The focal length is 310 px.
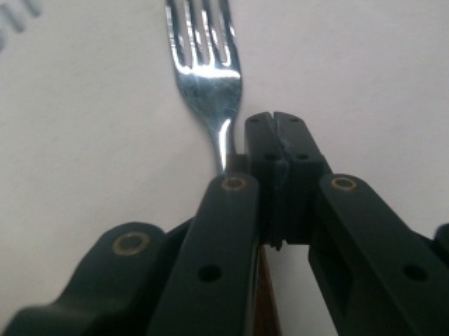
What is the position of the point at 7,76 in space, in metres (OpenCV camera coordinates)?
(-0.074, -0.032, 0.111)

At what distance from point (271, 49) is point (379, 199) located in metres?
0.07

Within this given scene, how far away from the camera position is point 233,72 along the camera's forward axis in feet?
0.38

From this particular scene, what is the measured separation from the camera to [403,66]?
121 millimetres

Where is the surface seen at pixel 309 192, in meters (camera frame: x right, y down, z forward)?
(0.024, 0.007, 0.083)

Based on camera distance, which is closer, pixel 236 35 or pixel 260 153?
pixel 260 153

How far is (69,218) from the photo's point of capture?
106 mm

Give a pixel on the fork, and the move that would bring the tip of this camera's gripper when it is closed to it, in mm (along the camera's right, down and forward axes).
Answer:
(208, 72), offset (-20, -32, 9)

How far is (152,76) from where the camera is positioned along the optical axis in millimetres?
115

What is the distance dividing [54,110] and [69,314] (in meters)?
0.08

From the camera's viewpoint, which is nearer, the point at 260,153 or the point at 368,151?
the point at 260,153

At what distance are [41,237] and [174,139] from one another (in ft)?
0.18

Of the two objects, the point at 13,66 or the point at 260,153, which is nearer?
the point at 260,153

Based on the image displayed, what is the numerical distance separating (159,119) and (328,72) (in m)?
0.07

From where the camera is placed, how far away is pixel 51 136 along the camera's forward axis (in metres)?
0.11

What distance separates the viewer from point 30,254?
10.3 cm

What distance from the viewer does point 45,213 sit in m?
0.11

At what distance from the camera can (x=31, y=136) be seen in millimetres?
109
